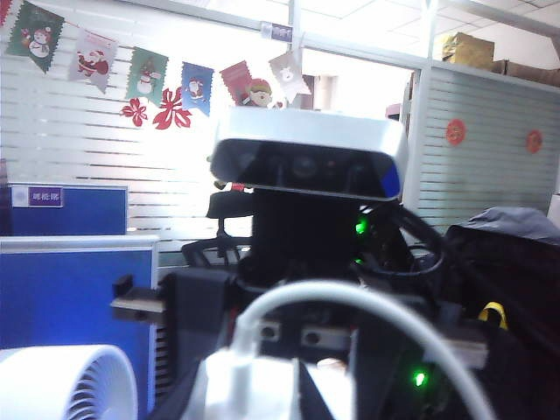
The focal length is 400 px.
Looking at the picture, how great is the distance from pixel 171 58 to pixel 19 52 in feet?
1.933

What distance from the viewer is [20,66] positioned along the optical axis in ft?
5.237

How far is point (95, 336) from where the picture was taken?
66.8 cm

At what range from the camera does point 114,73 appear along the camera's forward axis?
172.4cm

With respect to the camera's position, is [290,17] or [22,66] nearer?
[22,66]

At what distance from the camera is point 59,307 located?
0.644 m

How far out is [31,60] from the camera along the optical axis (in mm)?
1608

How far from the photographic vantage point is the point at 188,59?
6.028 feet

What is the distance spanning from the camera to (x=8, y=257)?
611 millimetres

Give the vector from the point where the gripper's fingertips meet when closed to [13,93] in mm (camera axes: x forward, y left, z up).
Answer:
(1504, 1092, 512)

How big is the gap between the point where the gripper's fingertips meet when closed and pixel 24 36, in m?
1.965

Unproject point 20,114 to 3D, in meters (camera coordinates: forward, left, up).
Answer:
(1.616, 1.083, 0.393)

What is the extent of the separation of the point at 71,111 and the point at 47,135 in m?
0.137

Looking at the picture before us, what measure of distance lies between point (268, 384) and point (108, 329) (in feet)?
2.182

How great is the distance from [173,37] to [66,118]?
23.08 inches

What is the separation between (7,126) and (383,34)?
192.7 cm

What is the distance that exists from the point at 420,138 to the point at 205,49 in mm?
1203

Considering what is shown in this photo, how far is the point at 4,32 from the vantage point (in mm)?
1561

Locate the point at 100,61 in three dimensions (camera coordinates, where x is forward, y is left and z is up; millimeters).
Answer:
(1705, 800, 638)

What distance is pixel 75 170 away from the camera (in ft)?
5.571

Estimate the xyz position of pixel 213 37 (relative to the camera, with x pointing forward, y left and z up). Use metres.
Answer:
(1.869, 0.349, 0.815)
